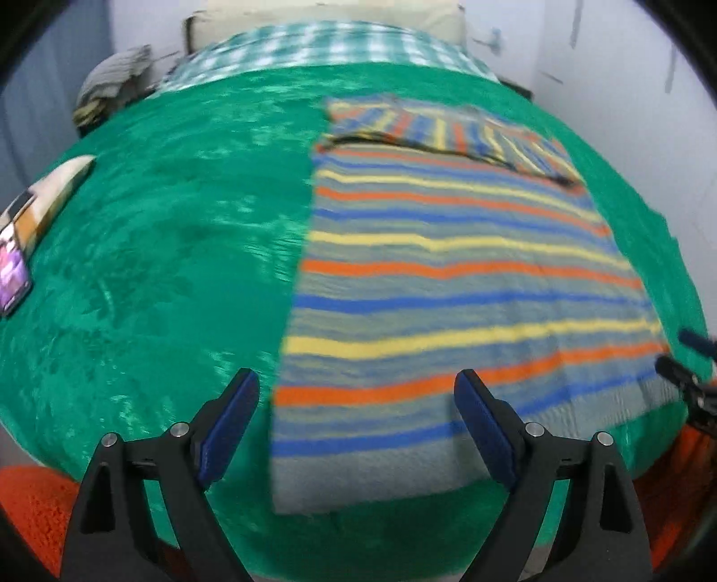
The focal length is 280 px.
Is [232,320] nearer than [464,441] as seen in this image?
No

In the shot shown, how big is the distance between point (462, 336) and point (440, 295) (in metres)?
0.031

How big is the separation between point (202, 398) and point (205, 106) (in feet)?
2.079

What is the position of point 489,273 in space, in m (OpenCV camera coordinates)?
(0.100, -0.017, 0.184)

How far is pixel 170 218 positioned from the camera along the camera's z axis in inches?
8.81

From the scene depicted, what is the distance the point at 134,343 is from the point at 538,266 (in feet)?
1.050

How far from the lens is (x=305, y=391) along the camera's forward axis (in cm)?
14.0

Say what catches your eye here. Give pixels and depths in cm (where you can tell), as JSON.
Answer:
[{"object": "lit screen", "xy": [12, 276]}, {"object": "striped sweater", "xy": [449, 276], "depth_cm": 18.2}]

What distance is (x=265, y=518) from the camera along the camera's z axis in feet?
0.355

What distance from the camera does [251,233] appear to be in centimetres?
21.3

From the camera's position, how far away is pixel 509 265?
189 millimetres

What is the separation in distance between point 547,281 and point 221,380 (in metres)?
0.246

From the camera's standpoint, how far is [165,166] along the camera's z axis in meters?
0.286

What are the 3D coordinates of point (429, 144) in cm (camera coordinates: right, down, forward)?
(9.6, -18.9, 29.8)

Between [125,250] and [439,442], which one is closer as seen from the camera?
[439,442]

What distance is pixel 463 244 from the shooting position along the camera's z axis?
0.200 meters

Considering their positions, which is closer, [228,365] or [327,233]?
[228,365]

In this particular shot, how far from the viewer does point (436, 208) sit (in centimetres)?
22.3
